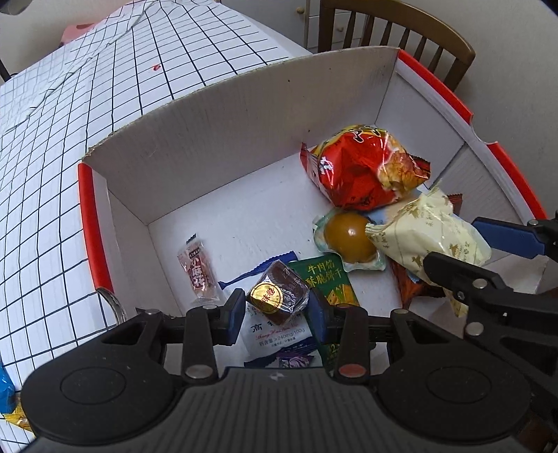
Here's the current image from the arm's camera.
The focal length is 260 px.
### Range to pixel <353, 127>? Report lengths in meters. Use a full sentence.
From the lens, pixel <353, 127> is about 0.180 meters away.

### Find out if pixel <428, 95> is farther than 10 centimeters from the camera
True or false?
True

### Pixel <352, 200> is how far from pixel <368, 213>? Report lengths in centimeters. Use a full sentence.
The estimated distance from pixel <352, 200> to pixel <368, 213> is 2.1 centimeters.

